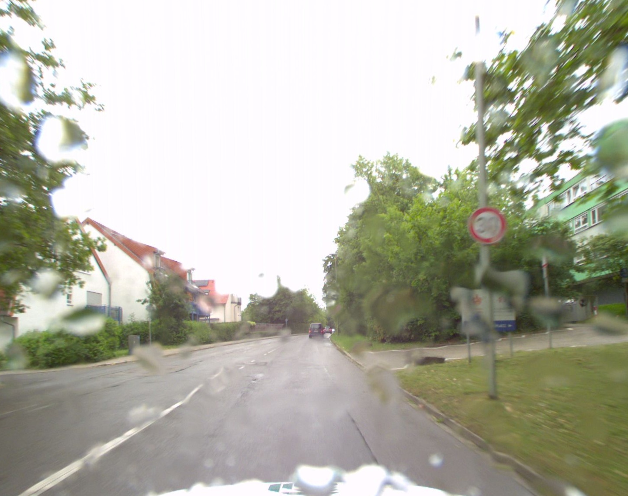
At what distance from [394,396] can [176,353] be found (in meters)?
19.7

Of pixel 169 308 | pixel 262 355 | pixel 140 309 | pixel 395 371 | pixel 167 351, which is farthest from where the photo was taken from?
pixel 140 309

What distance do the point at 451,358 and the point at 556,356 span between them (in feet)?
12.1

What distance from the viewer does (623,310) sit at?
26569 millimetres

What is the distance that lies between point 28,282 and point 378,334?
1803 centimetres

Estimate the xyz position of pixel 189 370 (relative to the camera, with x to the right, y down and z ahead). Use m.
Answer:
(-4.49, 4.34, 14.56)

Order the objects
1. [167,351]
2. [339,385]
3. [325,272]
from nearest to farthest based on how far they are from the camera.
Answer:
[339,385] < [167,351] < [325,272]

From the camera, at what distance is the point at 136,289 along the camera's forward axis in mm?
36668

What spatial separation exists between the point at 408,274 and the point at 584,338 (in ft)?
29.3

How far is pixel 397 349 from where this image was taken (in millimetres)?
20652

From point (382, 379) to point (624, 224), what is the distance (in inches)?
834

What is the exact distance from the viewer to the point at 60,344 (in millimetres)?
20134

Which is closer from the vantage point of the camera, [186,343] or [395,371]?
[395,371]

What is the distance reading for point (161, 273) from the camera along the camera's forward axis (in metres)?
39.5

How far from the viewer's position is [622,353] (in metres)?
10.6

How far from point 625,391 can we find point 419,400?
10.5 feet

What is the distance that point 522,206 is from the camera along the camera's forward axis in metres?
8.42

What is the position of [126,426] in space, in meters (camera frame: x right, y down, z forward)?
(-2.84, 2.63, 5.90)

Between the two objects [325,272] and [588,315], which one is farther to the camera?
[325,272]

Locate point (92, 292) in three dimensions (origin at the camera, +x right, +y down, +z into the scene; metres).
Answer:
(-18.39, 3.71, 34.21)

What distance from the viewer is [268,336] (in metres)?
64.0

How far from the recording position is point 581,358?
35.2 ft

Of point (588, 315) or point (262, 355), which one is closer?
point (262, 355)
